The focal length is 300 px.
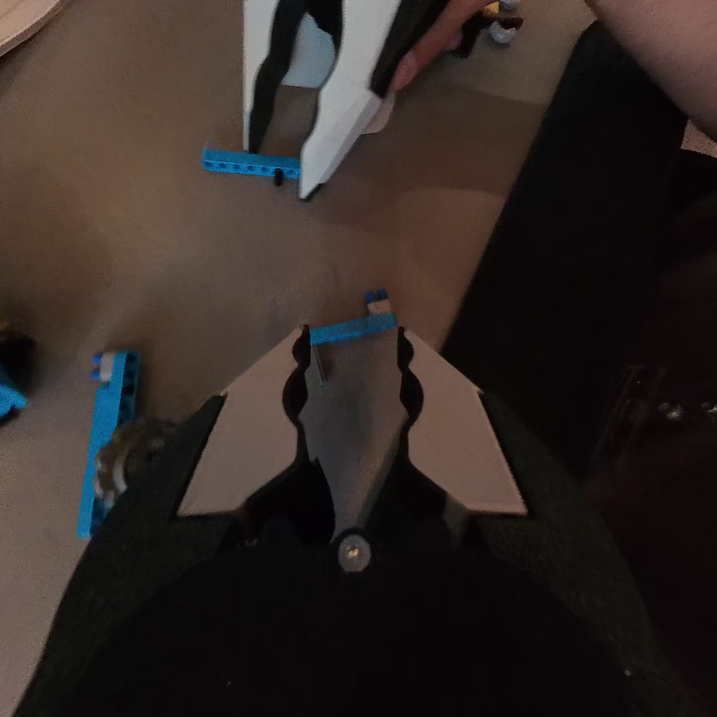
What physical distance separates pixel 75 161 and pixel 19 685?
0.257m

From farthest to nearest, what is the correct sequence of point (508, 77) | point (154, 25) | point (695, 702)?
point (508, 77)
point (154, 25)
point (695, 702)

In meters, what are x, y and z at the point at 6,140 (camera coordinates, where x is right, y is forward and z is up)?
(-0.195, 0.166, 0.121)

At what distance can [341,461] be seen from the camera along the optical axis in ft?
0.550

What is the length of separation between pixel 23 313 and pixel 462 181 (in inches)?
10.68

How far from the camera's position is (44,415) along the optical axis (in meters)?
0.149

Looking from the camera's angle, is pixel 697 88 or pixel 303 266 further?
pixel 697 88

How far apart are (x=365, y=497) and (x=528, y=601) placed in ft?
0.423

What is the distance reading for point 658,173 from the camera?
211mm

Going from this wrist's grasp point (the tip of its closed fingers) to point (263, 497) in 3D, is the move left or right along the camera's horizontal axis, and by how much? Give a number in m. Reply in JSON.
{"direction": "left", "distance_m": 0.020}

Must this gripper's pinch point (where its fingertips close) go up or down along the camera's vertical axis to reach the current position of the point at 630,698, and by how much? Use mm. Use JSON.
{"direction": "down", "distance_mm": 57}

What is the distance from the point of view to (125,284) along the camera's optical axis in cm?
16.5

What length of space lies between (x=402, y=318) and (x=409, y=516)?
111 mm

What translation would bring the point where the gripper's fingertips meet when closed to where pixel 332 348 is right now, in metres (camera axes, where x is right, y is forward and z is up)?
(-0.016, 0.025, -0.009)

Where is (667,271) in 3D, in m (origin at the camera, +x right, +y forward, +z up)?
(0.205, 0.199, 0.058)

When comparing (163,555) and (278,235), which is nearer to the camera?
(163,555)

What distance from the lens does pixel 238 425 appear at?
81 mm

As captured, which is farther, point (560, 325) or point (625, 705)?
point (560, 325)

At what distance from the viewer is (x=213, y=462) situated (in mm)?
71

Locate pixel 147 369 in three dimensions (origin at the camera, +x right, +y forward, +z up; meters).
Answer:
(-0.112, 0.160, -0.006)

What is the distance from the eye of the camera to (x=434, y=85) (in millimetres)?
221

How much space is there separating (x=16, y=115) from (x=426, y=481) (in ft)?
0.931

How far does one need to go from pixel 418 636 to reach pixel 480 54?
34.6cm

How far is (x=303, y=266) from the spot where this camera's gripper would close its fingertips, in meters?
0.062

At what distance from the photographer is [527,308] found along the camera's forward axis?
18.0 cm

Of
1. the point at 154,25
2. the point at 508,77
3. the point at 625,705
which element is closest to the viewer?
the point at 625,705

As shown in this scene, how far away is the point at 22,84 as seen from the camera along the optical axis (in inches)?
6.80
